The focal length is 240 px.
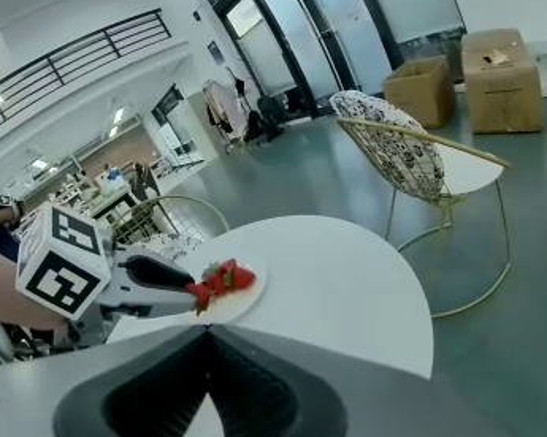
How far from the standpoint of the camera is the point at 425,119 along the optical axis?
204.5cm

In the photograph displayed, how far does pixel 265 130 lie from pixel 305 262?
13.802 ft

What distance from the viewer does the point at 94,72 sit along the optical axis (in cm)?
313.8

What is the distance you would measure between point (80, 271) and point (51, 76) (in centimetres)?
523.0

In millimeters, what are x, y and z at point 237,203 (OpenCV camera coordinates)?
(-416, -175, 2750)

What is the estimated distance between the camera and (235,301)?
1.080 ft

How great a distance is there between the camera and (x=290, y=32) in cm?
323.4

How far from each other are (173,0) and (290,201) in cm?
478.5

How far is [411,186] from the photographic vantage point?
26.14 inches

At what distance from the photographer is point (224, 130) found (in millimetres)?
4571

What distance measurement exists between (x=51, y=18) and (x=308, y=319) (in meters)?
5.944

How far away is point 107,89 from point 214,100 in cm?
210.9

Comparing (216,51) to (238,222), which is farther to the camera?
(216,51)

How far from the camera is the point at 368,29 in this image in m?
2.615

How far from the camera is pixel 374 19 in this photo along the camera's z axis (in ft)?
8.111

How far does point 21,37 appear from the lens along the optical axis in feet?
6.795

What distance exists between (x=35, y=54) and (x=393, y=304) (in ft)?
18.435

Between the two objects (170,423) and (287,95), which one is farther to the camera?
(287,95)

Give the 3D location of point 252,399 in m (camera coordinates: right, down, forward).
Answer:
(-0.004, 0.060, 0.069)

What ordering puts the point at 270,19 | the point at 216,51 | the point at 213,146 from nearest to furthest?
1. the point at 270,19
2. the point at 216,51
3. the point at 213,146

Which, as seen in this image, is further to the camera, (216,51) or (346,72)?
(216,51)

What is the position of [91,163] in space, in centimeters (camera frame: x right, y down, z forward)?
(-389.0, -120.5, 412.4)

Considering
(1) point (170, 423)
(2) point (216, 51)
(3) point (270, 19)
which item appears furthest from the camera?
(2) point (216, 51)
